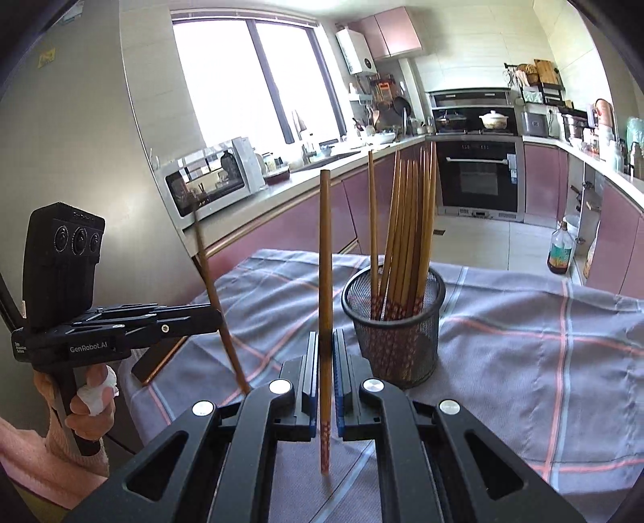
[request] Camera distance of point 364,127?
[reply] 76.1 inches
[request] what is distance of point 286,227 to the camera
[reply] 34.1 inches
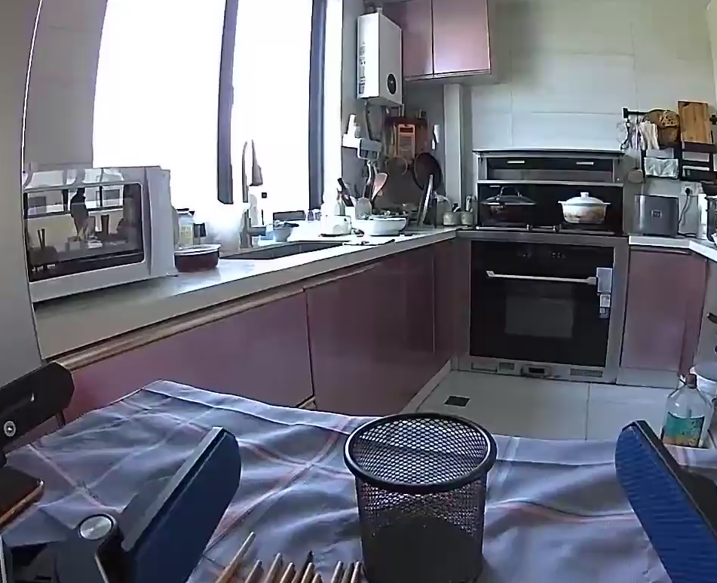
[request] Camera distance of point 297,210?
[reply] 96.1 inches
[request] what is distance of point 541,413 to the camera
[reply] 76.9 inches
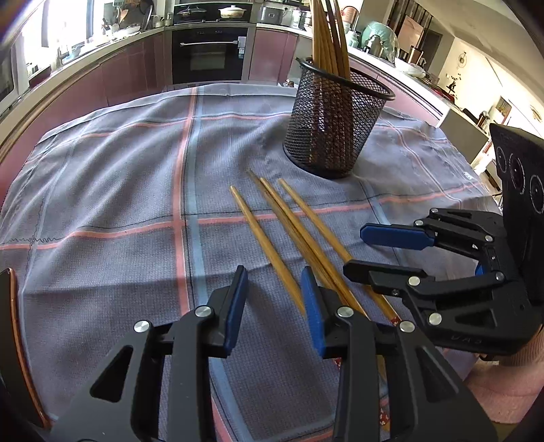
[request] Camera distance of point 414,93?
[reply] 22.9 inches
[request] what is distance of point 370,176 to the camera
[reply] 8.3 inches
